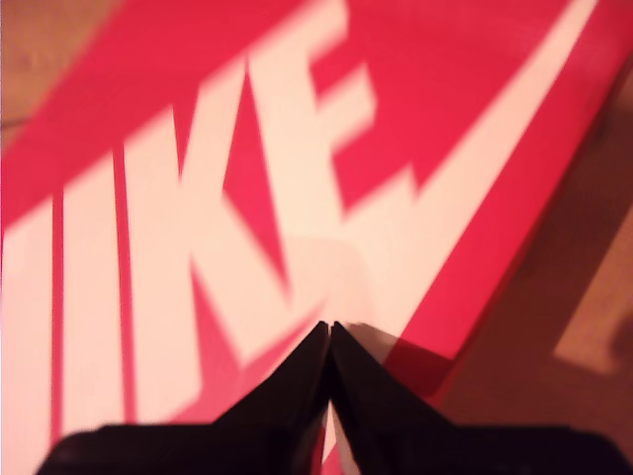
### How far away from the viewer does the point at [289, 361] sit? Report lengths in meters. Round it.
Approximately 0.10 meters.

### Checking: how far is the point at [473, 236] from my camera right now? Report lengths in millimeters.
The camera is 152 millimeters from the point at [473, 236].

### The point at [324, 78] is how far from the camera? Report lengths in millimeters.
I'd estimate 188 millimeters.

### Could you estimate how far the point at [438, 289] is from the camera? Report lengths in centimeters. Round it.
Maybe 15 centimeters.

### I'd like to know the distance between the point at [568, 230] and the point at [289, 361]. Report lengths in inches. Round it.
Roughly 5 inches.

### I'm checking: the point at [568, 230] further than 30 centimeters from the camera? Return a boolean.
False

